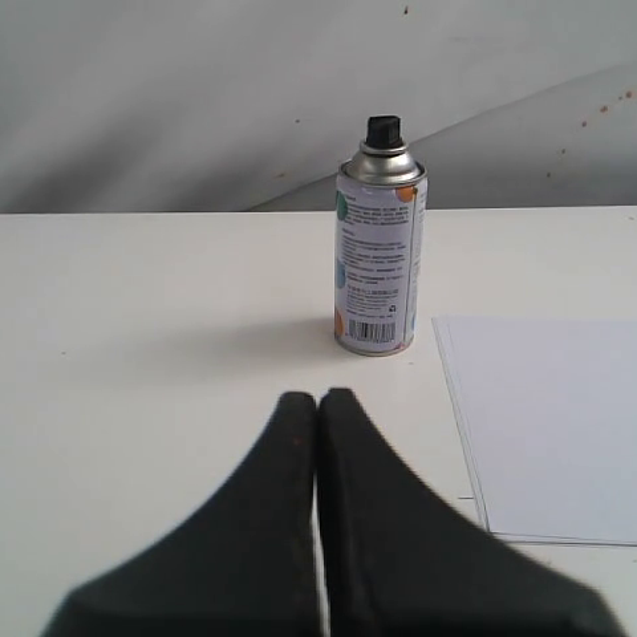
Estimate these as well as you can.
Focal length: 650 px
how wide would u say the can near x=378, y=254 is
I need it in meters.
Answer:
Roughly 0.058 m.
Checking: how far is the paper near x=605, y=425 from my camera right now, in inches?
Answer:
Roughly 15.8 in.
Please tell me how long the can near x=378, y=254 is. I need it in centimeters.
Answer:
Roughly 16.5 cm.
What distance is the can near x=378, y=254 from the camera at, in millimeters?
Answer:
Roughly 436 mm.
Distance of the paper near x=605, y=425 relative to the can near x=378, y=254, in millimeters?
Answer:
Roughly 175 mm.
